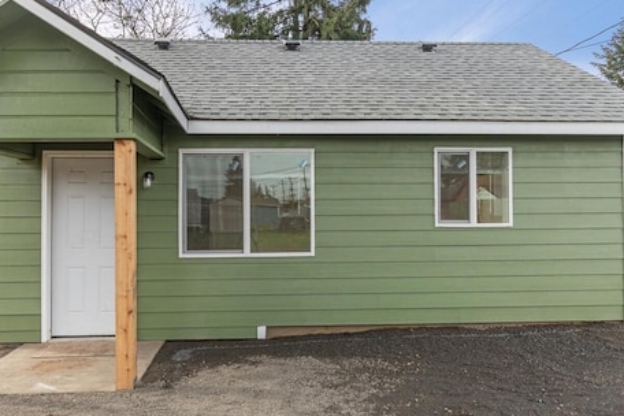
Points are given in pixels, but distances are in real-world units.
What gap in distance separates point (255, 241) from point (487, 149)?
9.80ft

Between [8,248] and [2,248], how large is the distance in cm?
8

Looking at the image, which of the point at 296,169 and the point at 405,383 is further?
the point at 296,169

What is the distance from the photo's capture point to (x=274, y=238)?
5.53 metres

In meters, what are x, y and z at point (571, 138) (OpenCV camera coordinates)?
(3.11, -0.84, 6.07)

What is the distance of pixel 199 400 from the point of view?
372 centimetres

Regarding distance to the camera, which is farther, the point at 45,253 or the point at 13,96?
the point at 45,253

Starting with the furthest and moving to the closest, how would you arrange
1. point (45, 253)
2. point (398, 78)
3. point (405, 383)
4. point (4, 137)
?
point (398, 78) → point (45, 253) → point (405, 383) → point (4, 137)

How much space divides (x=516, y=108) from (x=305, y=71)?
276 cm

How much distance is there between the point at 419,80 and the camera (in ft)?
22.0

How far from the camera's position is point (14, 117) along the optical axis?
350 cm

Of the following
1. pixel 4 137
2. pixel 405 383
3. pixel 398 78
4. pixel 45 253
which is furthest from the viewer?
pixel 398 78

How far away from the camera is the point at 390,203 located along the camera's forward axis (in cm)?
575

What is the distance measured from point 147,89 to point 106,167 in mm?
2015

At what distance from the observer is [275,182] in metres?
5.52

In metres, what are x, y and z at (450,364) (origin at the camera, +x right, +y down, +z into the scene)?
(1.31, 1.50, 4.70)

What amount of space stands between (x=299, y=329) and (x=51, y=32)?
3.97m

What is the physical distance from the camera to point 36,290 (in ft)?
16.8

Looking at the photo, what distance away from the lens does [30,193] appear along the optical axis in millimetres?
5102

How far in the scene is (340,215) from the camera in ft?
18.6

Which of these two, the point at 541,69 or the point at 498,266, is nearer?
the point at 498,266

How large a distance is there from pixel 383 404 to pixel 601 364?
95.0 inches

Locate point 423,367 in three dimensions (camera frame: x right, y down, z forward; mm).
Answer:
(1040, 1505, 4618)
